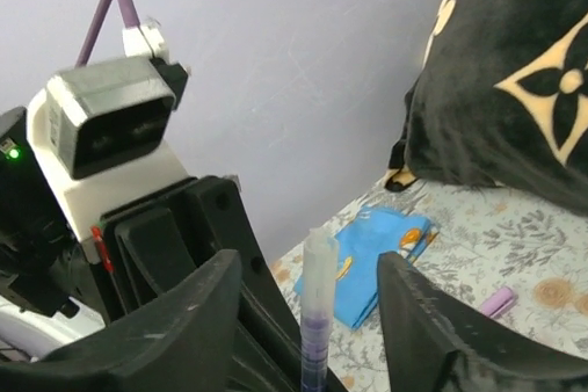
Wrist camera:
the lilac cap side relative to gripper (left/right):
right
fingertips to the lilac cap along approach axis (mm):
173
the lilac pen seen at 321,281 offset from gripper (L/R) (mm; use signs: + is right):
+4
